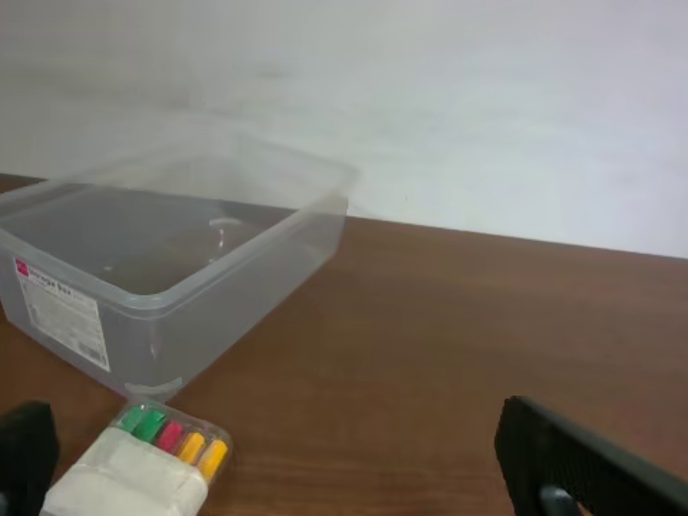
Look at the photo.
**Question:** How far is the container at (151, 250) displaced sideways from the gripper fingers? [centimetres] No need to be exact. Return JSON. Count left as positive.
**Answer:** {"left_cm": 14}

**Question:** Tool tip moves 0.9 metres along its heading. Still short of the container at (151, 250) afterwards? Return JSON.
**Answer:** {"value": false}

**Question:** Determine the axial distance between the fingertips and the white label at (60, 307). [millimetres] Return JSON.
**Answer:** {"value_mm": 179}

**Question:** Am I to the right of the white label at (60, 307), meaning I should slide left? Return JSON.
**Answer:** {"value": true}

